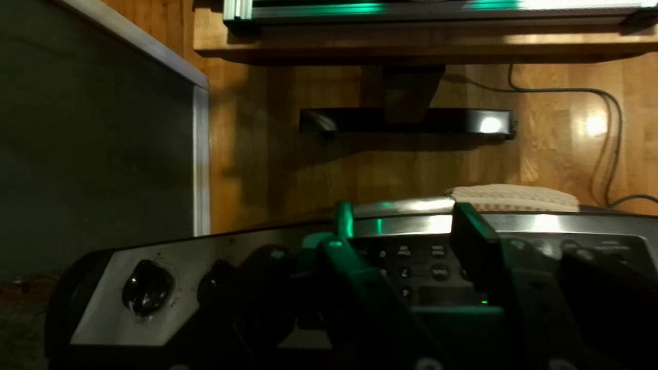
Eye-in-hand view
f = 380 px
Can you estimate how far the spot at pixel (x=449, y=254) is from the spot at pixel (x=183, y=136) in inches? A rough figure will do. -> Approx. 41 inches.
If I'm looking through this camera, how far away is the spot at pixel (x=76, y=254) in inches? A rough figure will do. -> Approx. 31 inches.
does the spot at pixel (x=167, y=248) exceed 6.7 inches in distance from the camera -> Yes.
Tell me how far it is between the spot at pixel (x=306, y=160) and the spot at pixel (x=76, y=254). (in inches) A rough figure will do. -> Approx. 28 inches.
